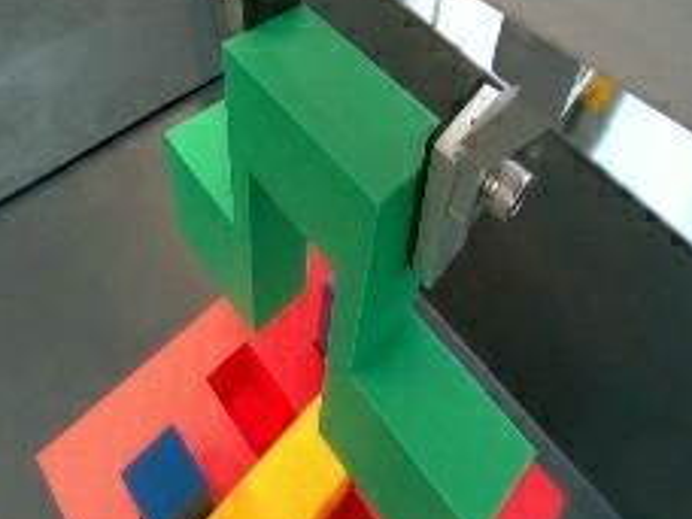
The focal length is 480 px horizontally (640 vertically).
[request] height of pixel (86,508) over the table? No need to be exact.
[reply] Its height is 2 inches.
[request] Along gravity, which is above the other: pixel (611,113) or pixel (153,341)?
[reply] It's pixel (611,113).
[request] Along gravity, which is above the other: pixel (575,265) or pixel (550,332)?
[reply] It's pixel (575,265).
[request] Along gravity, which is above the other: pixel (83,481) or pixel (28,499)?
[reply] It's pixel (83,481).
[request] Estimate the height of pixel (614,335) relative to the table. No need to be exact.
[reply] Its height is 3 inches.
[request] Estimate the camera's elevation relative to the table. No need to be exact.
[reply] It's 13 inches up.
